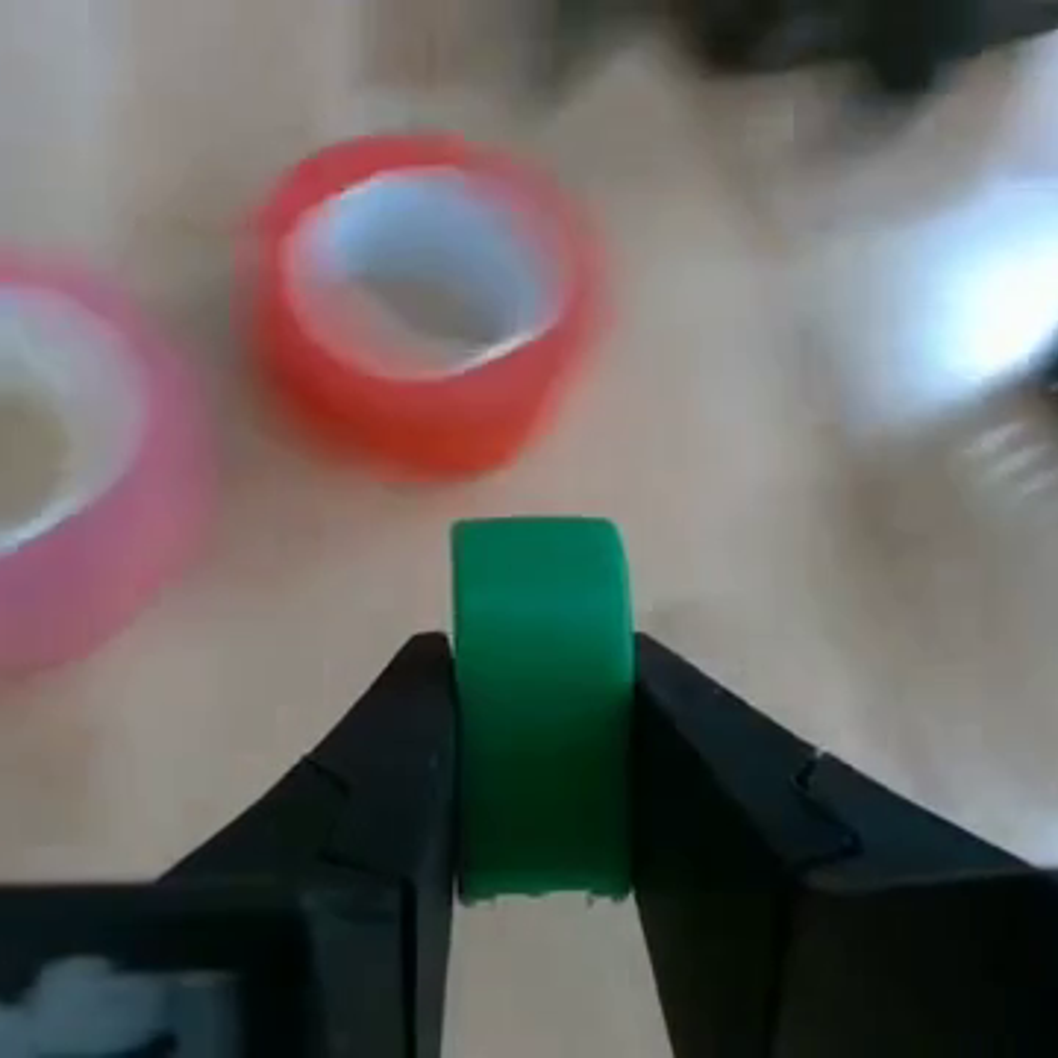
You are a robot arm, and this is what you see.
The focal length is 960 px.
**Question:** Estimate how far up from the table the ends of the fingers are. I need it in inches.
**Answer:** I'd estimate 2 in.

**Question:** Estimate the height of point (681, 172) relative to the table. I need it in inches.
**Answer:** It's 0 in up.

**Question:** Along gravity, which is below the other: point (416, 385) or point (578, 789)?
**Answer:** It's point (416, 385).

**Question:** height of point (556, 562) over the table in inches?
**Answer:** It's 3 in up.

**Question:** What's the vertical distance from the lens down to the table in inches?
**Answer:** It's 6 in up.

